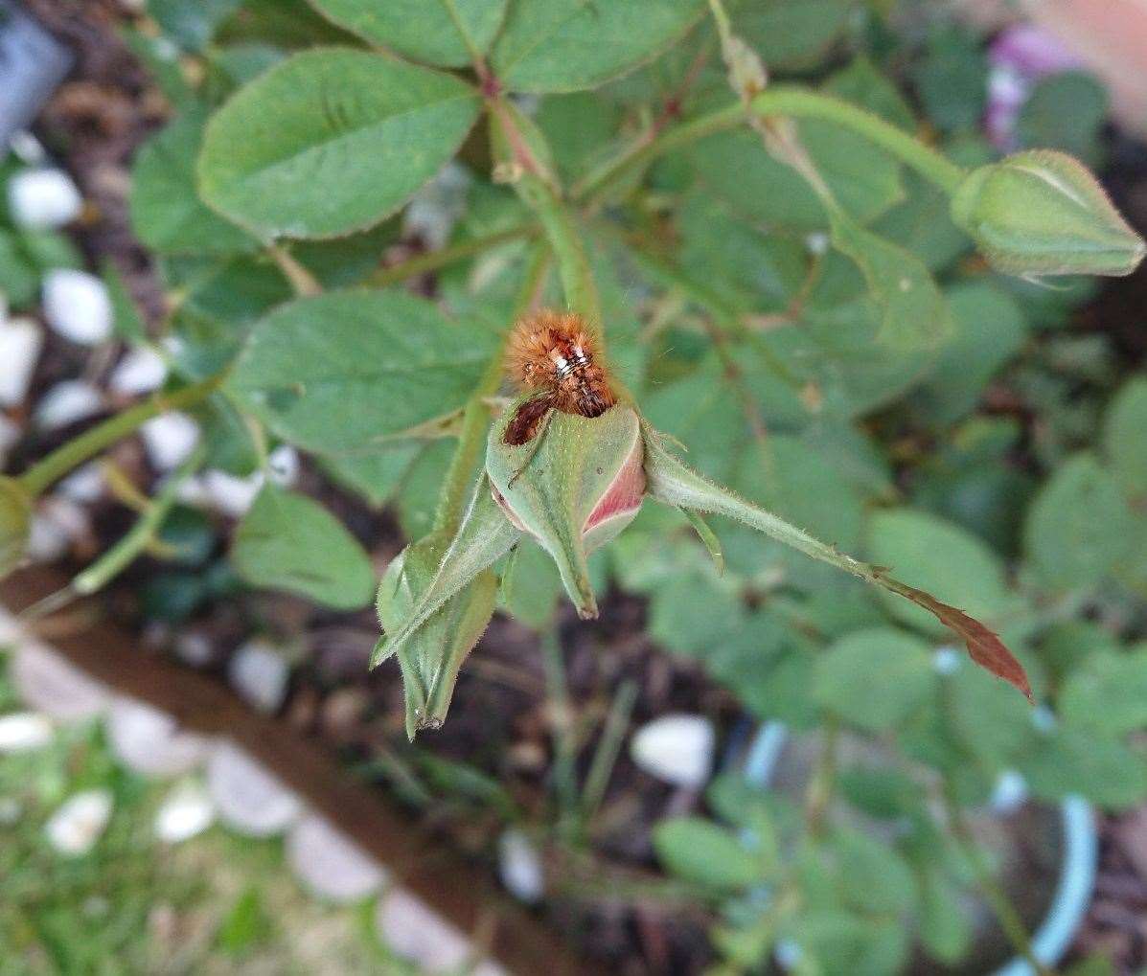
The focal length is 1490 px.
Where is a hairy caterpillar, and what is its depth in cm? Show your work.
Pixel: (555, 371)
Opposite edges: (529, 440), (559, 312)
Apparent size = √((559 - 529)² + (440 - 312)²) = 131 px
True size ≈ 1.4 cm
Depth = focal length × true size / apparent size = 1490 × 1.4 / 131 = 15.9 cm
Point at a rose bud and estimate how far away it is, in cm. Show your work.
Pixel: (569, 484)
Opposite edges: (560, 411), (585, 615)
Apparent size = √((585 - 560)² + (615 - 411)²) = 206 px
True size ≈ 2.0 cm
Depth = focal length × true size / apparent size = 1490 × 2.0 / 206 = 14.5 cm
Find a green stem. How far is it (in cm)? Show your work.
Pixel: (779, 108)
Opposite edges: (580, 184), (954, 163)
Apparent size = √((954 - 580)² + (184 - 163)²) = 375 px
True size ≈ 4.7 cm
Depth = focal length × true size / apparent size = 1490 × 4.7 / 375 = 18.7 cm
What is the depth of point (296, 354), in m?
0.200
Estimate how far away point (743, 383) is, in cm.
27.2
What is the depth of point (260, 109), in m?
0.187
